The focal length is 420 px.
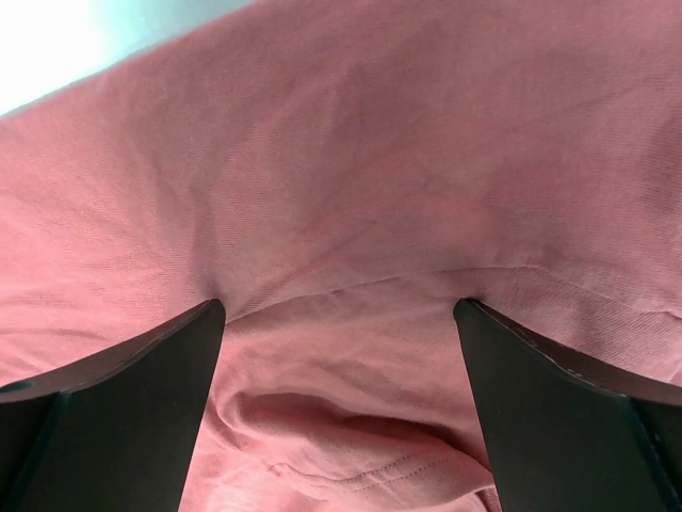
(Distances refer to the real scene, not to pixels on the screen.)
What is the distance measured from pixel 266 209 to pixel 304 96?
1.49 inches

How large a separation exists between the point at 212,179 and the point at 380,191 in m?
0.05

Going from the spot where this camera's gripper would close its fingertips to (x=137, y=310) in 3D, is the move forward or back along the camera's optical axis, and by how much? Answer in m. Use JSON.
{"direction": "forward", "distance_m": 0.026}

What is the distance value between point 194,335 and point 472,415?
11.4cm

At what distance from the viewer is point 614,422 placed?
0.212 ft

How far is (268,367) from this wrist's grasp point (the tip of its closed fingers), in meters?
0.05

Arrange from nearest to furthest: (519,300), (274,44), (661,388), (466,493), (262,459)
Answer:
(661,388) → (274,44) → (519,300) → (466,493) → (262,459)

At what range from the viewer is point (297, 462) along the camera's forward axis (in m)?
0.19

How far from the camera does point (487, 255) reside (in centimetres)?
12.6

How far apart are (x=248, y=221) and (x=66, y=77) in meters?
0.07

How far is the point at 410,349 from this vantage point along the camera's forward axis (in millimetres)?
156

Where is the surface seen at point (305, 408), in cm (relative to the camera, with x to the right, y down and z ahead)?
(-1.6, 6.4, 18.2)

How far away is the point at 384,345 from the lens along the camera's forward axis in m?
0.16

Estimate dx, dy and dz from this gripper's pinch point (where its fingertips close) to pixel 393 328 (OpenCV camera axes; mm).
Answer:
(20, 6, 1)

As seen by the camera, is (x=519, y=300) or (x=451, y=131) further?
(x=519, y=300)

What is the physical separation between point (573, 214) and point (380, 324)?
7.2 centimetres

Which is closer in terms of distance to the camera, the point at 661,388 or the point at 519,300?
the point at 661,388

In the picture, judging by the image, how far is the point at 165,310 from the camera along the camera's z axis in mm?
172

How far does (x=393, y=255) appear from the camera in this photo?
13.2cm

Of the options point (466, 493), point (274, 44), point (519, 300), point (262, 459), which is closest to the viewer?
point (274, 44)

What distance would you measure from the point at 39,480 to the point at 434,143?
0.351ft

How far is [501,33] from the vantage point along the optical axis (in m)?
0.09

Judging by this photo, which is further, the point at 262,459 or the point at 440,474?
the point at 262,459

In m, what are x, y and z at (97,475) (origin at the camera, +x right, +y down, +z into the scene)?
(-0.045, 0.040, 0.076)

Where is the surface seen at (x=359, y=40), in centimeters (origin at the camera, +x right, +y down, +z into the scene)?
(0.4, -5.3, 9.9)

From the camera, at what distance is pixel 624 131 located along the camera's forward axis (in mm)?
101

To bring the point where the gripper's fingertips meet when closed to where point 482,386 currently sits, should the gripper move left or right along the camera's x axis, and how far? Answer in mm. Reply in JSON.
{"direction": "right", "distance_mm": 44}
